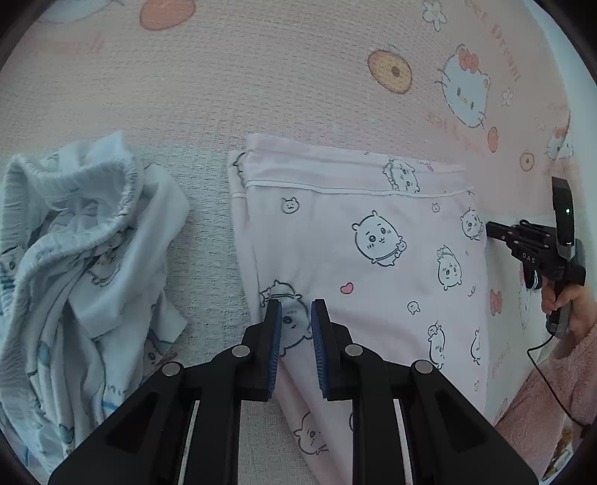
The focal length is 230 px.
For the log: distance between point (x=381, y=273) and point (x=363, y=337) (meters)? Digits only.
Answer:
0.047
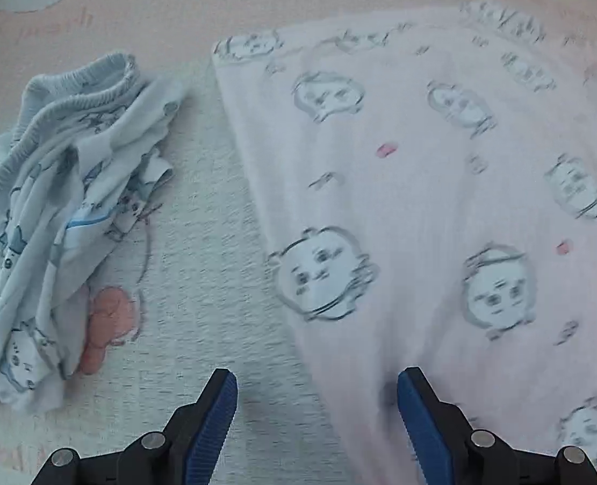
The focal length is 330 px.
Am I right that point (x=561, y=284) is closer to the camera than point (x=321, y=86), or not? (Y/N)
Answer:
Y
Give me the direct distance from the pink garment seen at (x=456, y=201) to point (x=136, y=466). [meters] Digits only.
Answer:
0.162
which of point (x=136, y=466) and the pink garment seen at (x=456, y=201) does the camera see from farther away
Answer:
pink garment seen at (x=456, y=201)
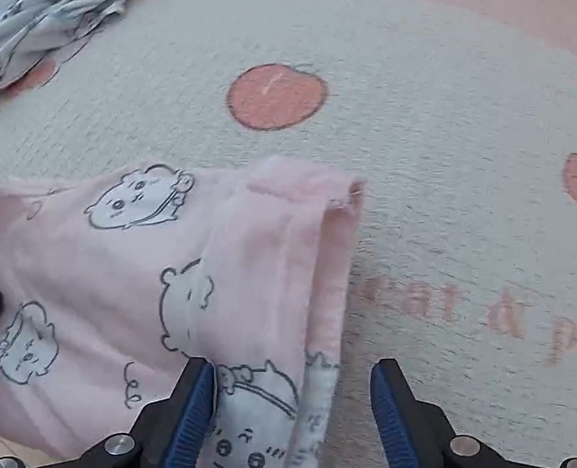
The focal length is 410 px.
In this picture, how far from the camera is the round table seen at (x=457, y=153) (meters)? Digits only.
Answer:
0.204
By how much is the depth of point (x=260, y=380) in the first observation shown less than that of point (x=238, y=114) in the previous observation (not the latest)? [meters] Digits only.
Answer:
0.120
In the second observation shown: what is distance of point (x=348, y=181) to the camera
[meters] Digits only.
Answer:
0.157
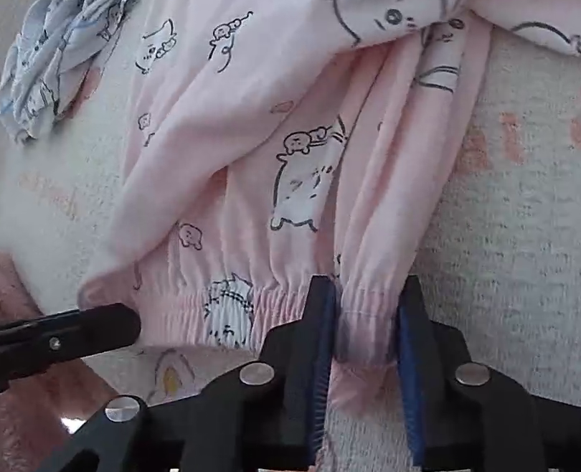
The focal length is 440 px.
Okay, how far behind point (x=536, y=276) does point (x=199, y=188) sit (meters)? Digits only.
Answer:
0.065
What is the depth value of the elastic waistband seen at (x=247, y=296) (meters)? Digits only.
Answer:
0.154
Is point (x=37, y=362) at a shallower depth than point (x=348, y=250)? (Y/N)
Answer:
N
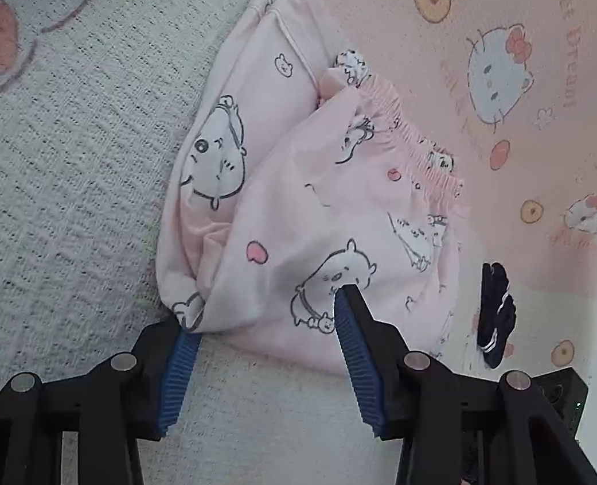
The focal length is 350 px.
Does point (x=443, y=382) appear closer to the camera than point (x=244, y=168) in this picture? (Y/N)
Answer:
Y
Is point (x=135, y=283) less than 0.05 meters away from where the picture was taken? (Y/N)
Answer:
N
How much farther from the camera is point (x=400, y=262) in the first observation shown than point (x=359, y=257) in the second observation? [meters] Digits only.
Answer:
0.022
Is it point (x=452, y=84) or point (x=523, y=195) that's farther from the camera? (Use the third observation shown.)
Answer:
point (x=452, y=84)
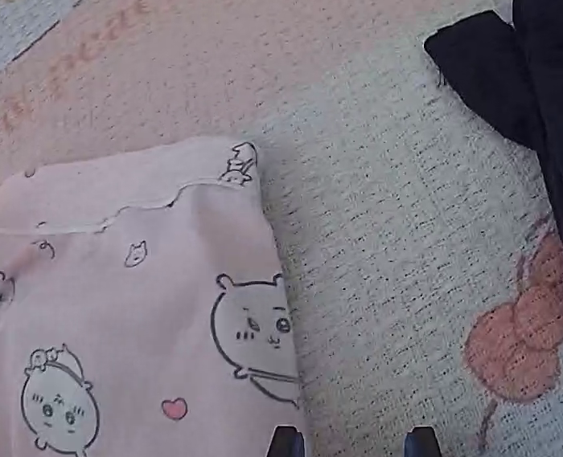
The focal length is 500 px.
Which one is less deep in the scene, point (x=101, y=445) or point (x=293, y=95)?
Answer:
point (x=101, y=445)
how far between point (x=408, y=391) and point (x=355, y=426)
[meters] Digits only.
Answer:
0.021
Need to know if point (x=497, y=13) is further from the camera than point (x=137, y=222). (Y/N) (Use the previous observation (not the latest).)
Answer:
Y
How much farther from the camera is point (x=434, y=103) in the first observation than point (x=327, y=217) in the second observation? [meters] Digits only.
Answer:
0.076
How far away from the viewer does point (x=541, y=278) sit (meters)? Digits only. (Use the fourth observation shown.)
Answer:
0.108
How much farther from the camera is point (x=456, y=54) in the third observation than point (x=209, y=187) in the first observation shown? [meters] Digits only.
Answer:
0.103
